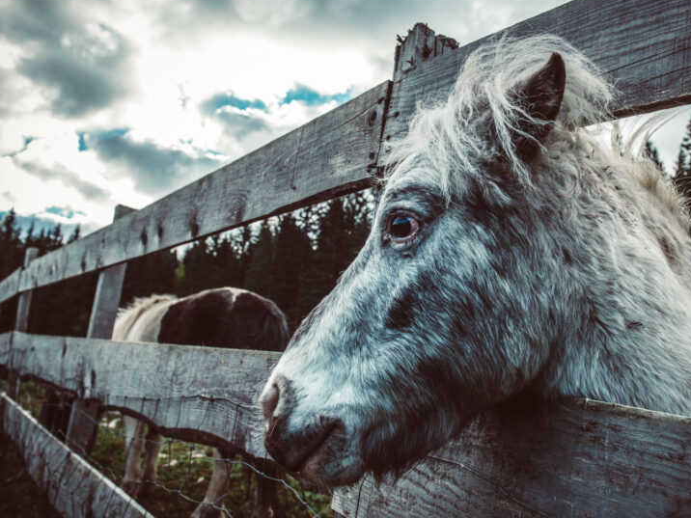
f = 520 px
the fence post seen at column 99, row 331, width
(in m)
=> Approx. 0.10 metres.
Looking at this photo, what's the depth of the fence post seen at column 99, row 331, in m?
=> Approx. 2.28 metres.
